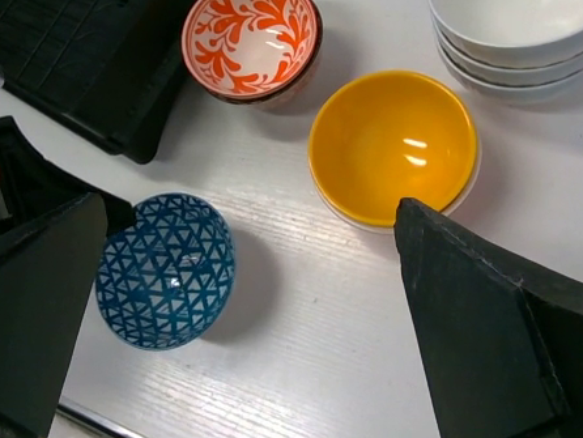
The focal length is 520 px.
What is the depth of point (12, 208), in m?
0.318
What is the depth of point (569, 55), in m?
0.298
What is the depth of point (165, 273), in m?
0.410
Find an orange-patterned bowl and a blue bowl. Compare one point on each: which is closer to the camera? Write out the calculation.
Orange-patterned bowl: pixel (252, 29), depth ≈ 46.8 cm
Blue bowl: pixel (166, 271), depth ≈ 41.0 cm
Depths: 41.0 < 46.8
Closer: blue bowl
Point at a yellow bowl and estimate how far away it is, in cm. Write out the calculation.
Pixel: (392, 139)
Opposite edges: (312, 169), (472, 123)
Apparent span = sqrt((472 - 312)^2 + (169 - 123)^2) = 166 px
True span ≈ 11.0 cm
Depth = focal length * true span / apparent span = 520 * 11.0 / 166 = 34.5 cm
